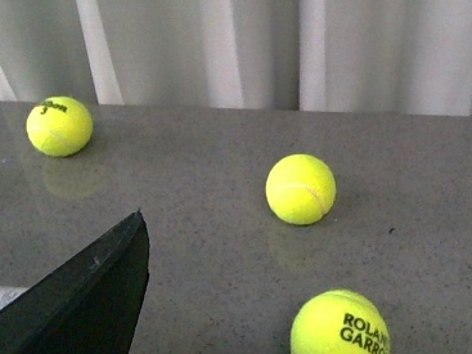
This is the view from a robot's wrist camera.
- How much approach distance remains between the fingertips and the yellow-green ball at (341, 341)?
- about 13.0 cm
